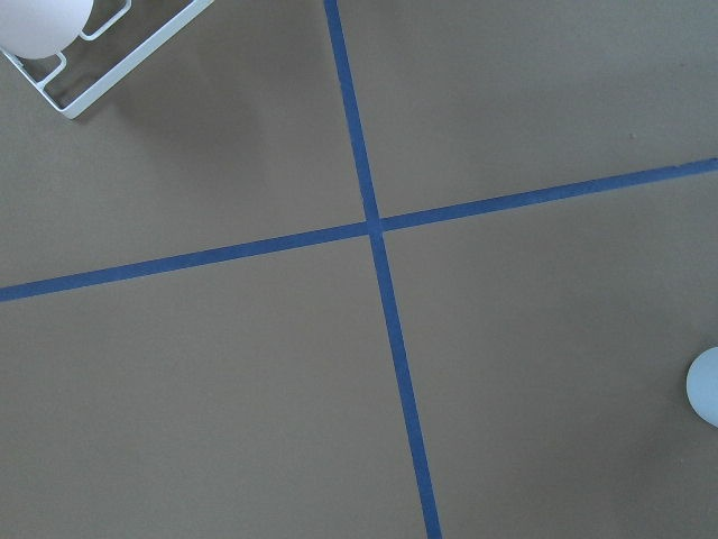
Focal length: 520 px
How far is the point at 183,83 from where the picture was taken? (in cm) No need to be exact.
39 centimeters
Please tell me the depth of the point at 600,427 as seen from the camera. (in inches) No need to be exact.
15 inches
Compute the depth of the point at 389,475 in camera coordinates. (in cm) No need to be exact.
37 centimeters
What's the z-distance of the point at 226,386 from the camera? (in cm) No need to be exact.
37 centimeters
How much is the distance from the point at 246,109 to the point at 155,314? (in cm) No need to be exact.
16 centimeters
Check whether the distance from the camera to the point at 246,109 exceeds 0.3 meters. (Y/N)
Y
